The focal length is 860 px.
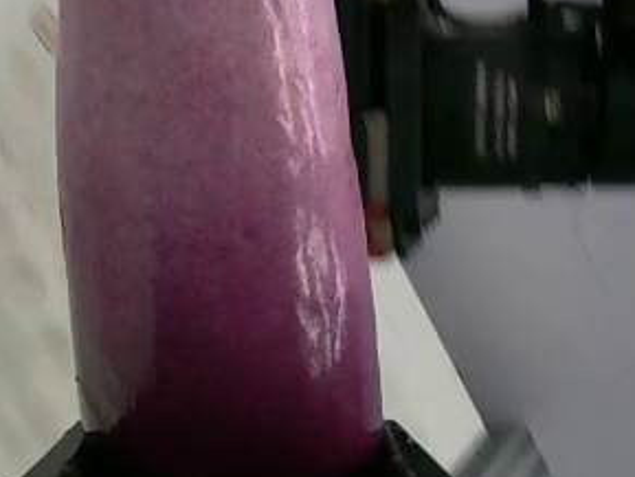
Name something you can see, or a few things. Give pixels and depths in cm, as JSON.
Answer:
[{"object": "eggplant", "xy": [212, 223], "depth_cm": 10.9}]

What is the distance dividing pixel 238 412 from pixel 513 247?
0.752 metres

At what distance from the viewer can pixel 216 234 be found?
0.357 feet

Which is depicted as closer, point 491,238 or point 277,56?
point 277,56

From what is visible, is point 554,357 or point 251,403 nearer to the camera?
point 251,403

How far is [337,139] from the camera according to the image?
0.380ft

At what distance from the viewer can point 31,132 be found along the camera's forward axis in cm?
52.2

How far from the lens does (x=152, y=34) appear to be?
10.8 centimetres

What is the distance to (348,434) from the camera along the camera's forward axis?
0.391 ft

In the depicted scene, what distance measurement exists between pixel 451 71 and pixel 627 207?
546mm

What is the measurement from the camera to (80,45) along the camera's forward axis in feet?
0.372

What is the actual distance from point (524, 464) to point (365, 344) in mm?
766

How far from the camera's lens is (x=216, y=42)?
0.107m

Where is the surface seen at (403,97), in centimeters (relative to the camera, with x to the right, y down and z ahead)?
(2.7, -4.6, 28.9)

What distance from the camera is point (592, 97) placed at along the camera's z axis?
0.280 m

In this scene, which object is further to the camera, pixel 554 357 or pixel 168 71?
pixel 554 357

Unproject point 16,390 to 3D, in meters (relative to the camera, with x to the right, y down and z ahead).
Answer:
(-0.156, 0.077, 0.428)

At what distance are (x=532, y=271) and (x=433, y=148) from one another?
1.869 ft
